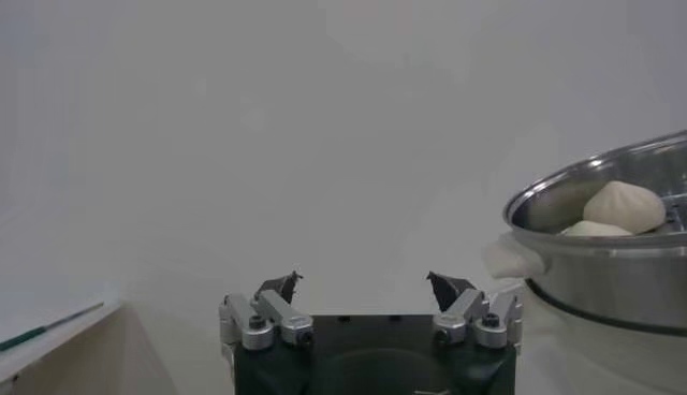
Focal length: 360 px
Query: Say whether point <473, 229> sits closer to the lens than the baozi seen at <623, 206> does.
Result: no
